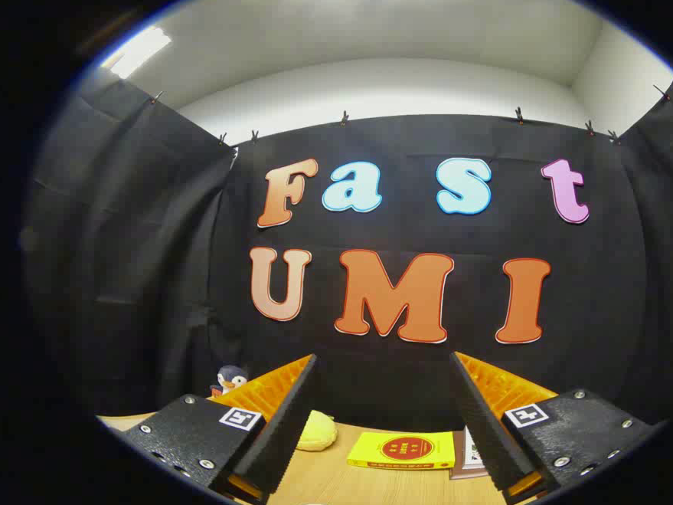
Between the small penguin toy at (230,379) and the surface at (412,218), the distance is 84.7 centimeters.
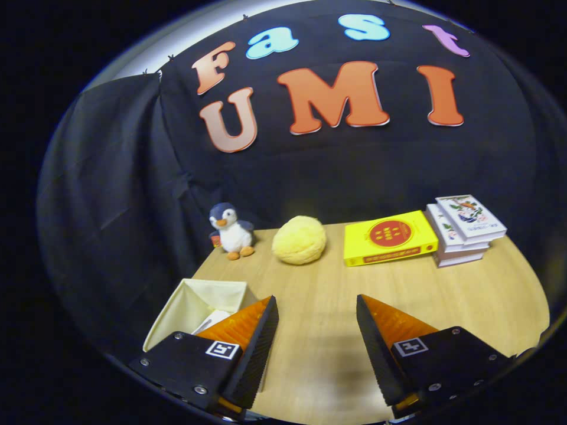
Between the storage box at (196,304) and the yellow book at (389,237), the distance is 54.5 centimeters.
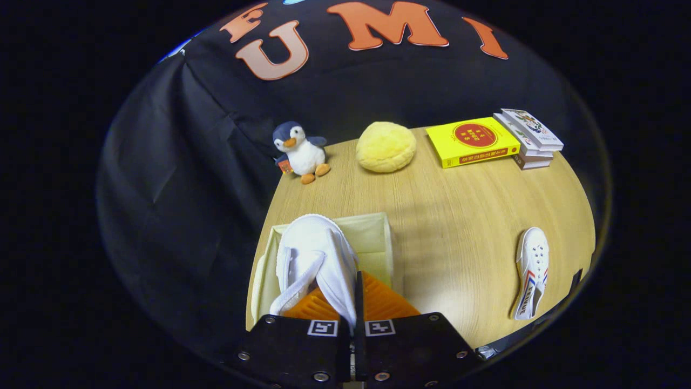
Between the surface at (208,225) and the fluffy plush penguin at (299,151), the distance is 60.8 centimeters.
